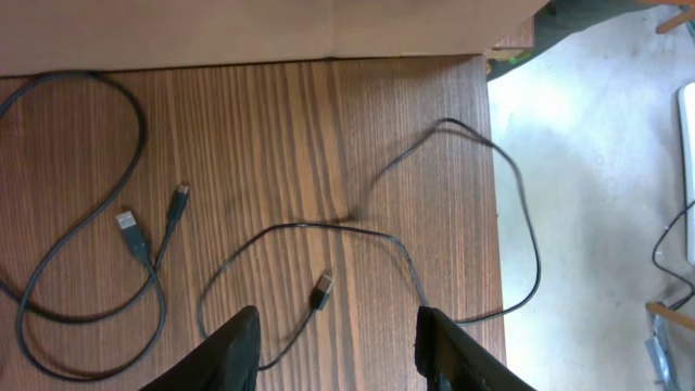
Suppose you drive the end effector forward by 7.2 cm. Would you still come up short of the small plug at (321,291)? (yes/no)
Yes
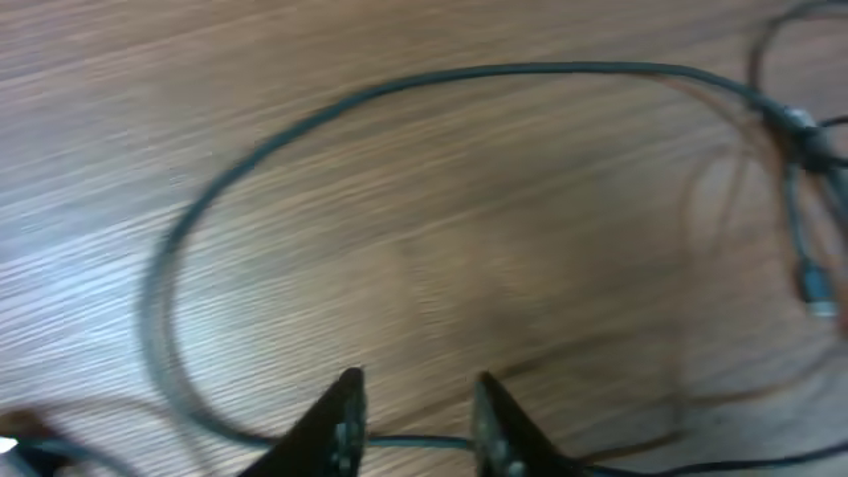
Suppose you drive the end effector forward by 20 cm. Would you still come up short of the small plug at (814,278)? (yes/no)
No
